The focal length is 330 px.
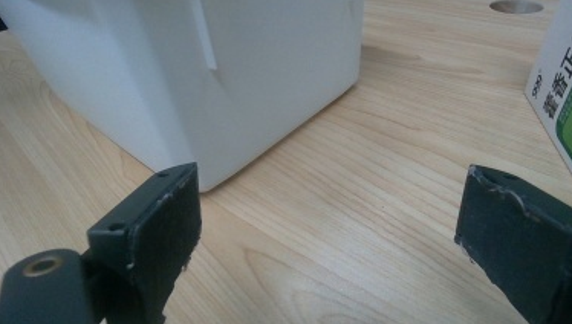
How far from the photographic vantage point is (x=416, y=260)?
137mm

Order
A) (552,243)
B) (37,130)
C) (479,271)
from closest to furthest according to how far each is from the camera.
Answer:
(552,243)
(479,271)
(37,130)

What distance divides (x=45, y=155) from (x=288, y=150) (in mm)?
165

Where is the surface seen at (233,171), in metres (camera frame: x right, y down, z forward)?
(-0.029, 0.005, 0.183)

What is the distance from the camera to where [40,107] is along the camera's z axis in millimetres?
282

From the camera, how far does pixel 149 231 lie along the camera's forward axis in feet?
0.222

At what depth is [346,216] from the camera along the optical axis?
0.160m

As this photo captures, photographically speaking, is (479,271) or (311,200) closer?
(479,271)

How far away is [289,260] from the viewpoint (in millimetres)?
145

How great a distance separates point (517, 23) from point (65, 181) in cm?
39.8

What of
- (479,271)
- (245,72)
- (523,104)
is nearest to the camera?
(479,271)

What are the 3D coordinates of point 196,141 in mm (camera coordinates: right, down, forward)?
(-41, -10, 156)

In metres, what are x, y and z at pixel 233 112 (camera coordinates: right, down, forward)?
(-0.026, -0.024, 0.165)

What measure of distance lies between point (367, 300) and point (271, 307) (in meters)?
0.038

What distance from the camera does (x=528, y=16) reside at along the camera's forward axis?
32.3 cm

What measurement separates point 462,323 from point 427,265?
0.025 metres

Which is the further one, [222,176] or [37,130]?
[37,130]

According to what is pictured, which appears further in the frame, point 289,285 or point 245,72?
point 245,72

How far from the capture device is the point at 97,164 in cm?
21.3

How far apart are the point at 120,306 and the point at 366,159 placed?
5.87 inches

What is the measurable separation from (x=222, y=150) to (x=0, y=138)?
0.641ft

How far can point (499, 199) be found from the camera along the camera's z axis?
7.7 centimetres

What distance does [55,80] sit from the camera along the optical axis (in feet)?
0.782
